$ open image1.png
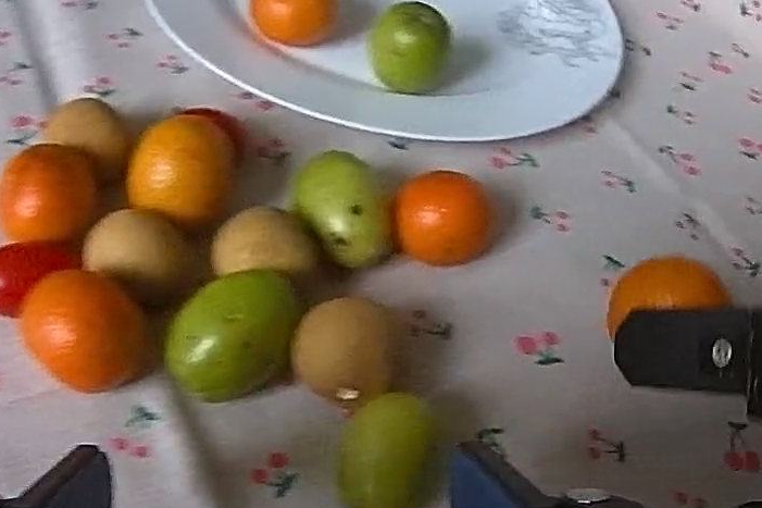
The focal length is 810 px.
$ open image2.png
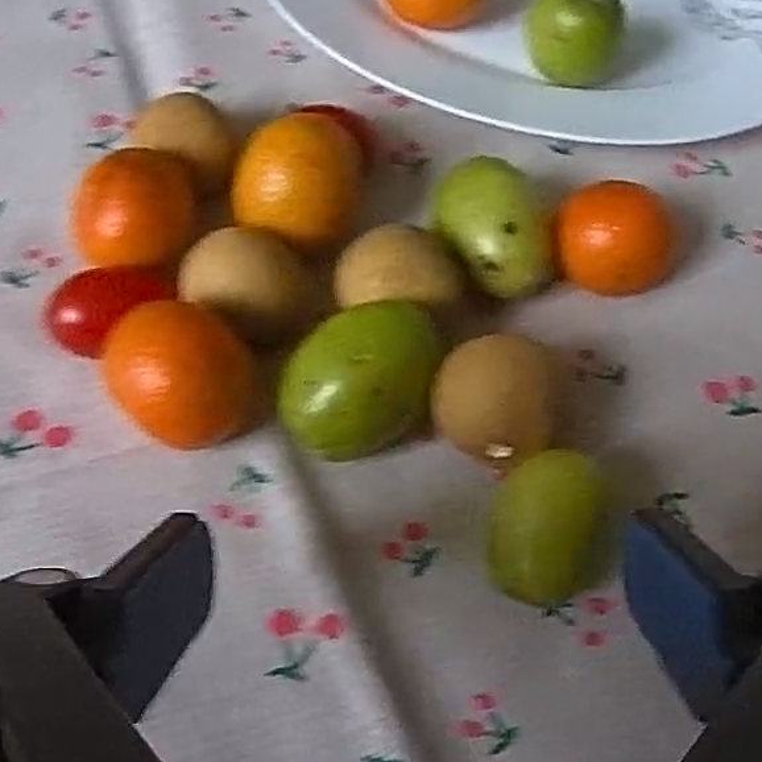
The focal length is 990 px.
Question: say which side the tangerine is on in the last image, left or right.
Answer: left

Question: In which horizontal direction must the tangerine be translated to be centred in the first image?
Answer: right

